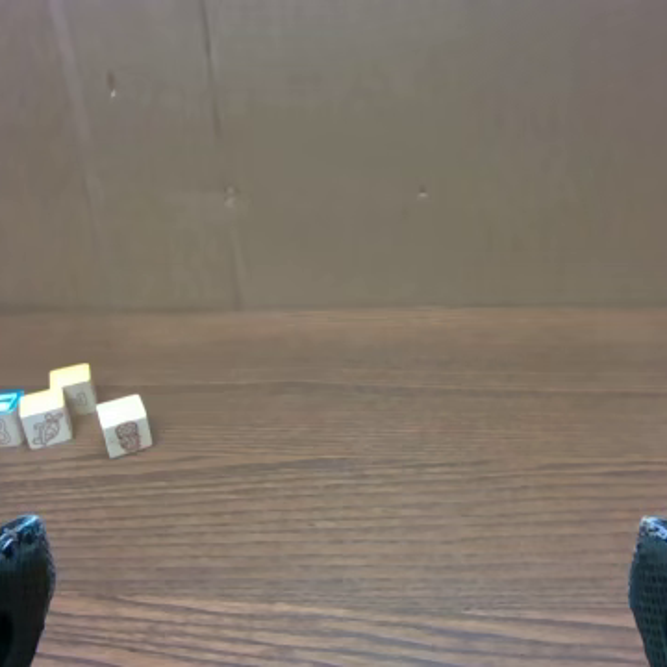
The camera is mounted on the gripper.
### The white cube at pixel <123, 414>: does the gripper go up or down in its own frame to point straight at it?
Down.

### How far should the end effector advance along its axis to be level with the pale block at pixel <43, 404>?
301 mm.

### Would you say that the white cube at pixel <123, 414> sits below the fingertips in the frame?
No.

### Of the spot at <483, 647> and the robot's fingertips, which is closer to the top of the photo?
The robot's fingertips.

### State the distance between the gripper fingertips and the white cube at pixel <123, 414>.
361 mm.

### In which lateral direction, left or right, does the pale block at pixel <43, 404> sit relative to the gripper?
Left.

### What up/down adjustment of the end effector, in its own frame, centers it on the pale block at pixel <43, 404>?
Down: 159 mm.

